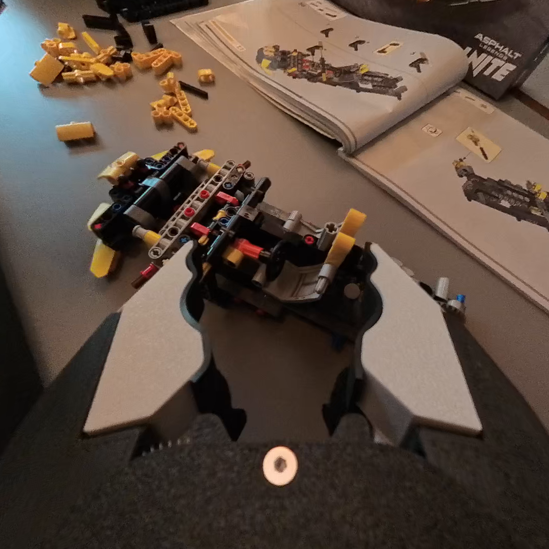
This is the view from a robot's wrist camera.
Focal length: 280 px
Query: Which is the closer of the two, pixel (x=196, y=308) or pixel (x=490, y=68)?
Result: pixel (x=196, y=308)
Query: What's the distance from my viewpoint to pixel (x=202, y=305) (mm)?
Result: 111 millimeters
Query: For this image, determine the depth of pixel (x=521, y=27). [mm]
Result: 257 millimeters
Query: Judging from the image, how far is pixel (x=196, y=308) from pixel (x=202, y=305) (mm)?
Result: 6 millimeters
